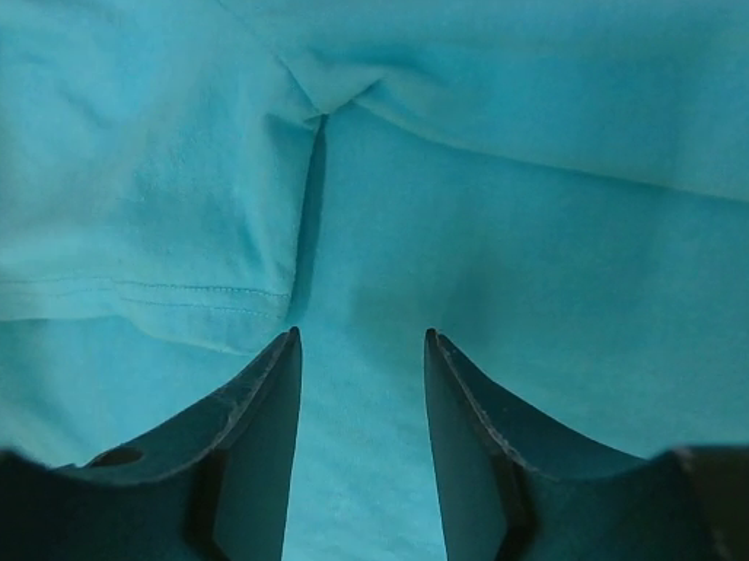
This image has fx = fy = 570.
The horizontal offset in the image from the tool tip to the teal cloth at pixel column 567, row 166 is 4.8 centimetres to the right.
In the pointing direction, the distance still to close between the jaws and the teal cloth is 2.2 centimetres.
